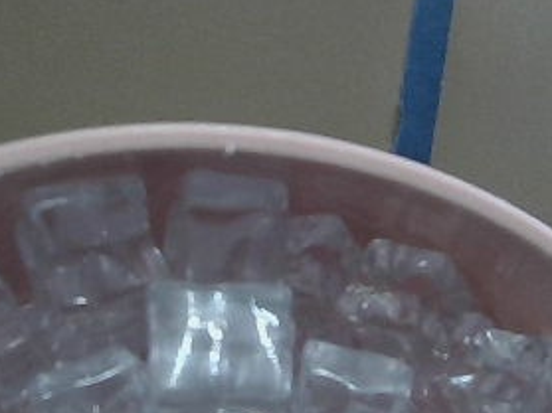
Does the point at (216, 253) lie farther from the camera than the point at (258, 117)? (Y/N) N
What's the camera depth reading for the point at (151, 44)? Somewhere near 22 cm.
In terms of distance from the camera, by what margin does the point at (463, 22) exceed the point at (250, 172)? by 6 cm
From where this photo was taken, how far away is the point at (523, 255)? Somewhere near 14 cm.
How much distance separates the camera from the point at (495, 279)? Roughly 17 cm from the viewpoint.
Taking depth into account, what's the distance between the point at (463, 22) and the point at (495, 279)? Estimated: 8 cm.
